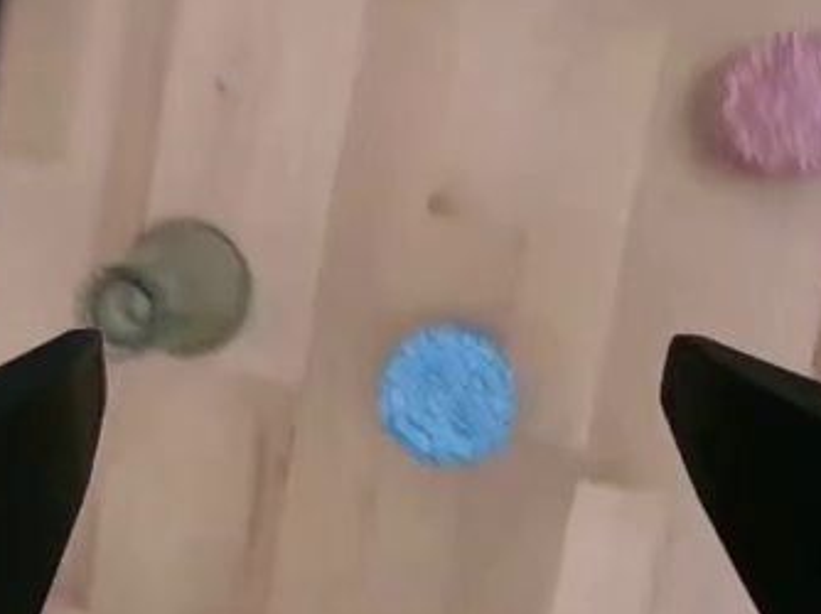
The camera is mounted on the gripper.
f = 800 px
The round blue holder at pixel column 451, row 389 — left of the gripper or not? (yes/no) no
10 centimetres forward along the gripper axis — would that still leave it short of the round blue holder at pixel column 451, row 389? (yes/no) yes
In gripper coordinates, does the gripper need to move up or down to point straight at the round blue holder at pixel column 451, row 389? down
